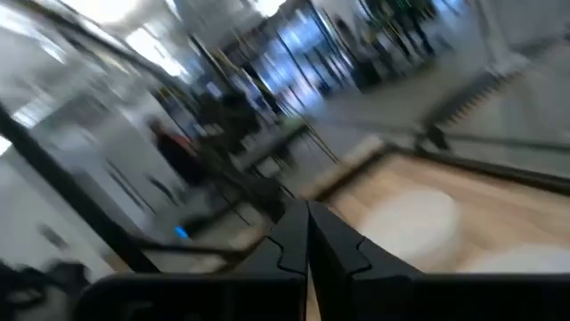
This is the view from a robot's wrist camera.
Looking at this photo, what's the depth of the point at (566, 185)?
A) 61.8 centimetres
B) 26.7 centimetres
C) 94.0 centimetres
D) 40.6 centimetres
D) 40.6 centimetres
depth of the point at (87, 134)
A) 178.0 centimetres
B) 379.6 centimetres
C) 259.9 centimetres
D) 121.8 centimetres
B) 379.6 centimetres
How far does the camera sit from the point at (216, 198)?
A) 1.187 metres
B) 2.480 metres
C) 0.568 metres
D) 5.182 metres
A) 1.187 metres
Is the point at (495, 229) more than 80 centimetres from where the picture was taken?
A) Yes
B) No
B) No
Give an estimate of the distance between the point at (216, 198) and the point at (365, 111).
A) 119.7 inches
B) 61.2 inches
A) 119.7 inches
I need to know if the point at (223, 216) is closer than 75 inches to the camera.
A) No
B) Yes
B) Yes
